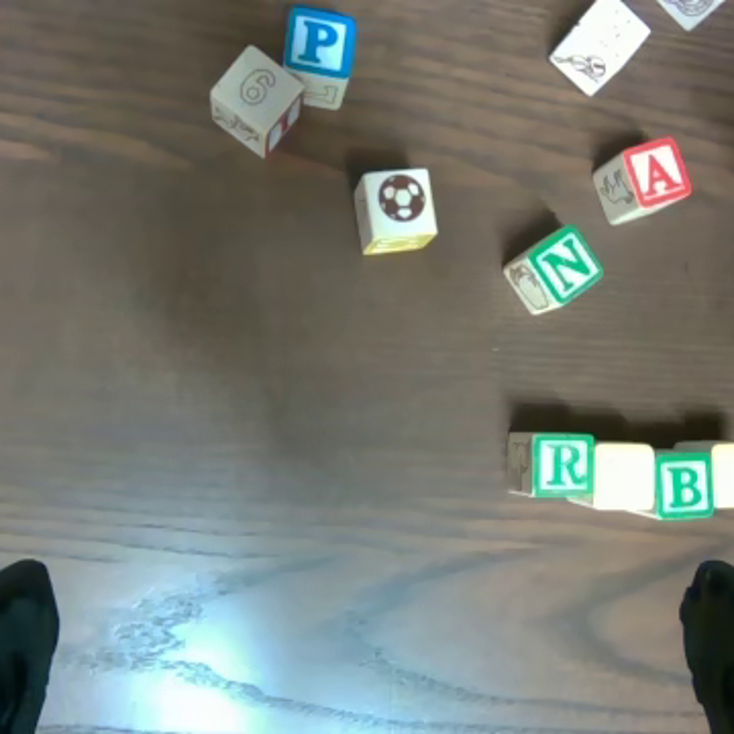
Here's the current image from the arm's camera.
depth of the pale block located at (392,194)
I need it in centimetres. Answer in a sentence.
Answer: From where the picture was taken, the pale block located at (392,194) is about 29.4 cm away.
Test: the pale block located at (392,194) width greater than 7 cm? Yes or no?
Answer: no
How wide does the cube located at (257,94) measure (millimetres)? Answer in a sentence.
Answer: The physical width of the cube located at (257,94) comes out to 34 mm.
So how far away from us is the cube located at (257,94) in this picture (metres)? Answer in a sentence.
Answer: The range from the camera to the cube located at (257,94) is 0.288 m.
